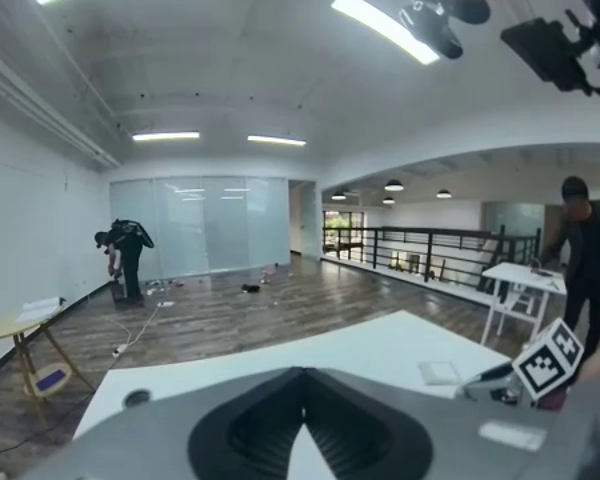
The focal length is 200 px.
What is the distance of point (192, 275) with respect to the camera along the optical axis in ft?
12.723

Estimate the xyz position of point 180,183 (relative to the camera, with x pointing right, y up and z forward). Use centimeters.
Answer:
(-239.0, 121.2, 376.7)

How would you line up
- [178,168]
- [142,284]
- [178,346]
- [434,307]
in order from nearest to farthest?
[178,346]
[434,307]
[142,284]
[178,168]

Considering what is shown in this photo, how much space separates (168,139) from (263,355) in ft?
15.570

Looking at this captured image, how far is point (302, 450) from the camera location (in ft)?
0.613

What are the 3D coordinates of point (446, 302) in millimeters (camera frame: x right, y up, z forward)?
(1991, -776, 2315)

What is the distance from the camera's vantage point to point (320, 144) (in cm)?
504.5

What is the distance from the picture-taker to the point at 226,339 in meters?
1.629

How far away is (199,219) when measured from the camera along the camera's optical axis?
3.953 m

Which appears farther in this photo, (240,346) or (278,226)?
(278,226)

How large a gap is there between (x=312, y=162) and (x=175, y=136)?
10.287ft

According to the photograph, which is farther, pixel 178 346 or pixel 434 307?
pixel 434 307

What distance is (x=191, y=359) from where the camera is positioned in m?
1.322

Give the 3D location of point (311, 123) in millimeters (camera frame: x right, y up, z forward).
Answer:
(245, 2531, 4189)

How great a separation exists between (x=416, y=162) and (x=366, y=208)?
8.159ft

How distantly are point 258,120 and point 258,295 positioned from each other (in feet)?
11.467

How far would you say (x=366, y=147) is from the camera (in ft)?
12.424

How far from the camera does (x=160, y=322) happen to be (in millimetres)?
1867

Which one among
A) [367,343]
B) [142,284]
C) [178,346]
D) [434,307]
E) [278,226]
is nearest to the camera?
[367,343]

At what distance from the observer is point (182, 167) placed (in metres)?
3.763

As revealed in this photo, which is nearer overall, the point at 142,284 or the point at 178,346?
the point at 178,346

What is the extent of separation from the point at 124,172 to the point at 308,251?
4632mm

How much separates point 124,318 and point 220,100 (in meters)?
3.720
